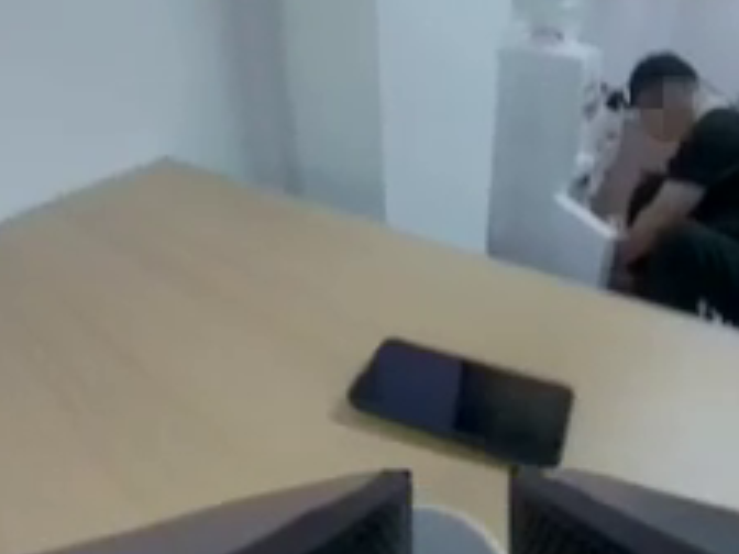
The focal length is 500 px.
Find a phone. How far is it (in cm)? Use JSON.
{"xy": [503, 413], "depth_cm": 33.3}
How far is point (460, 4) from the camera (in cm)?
104.9
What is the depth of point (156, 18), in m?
0.703
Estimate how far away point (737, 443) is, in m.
0.313
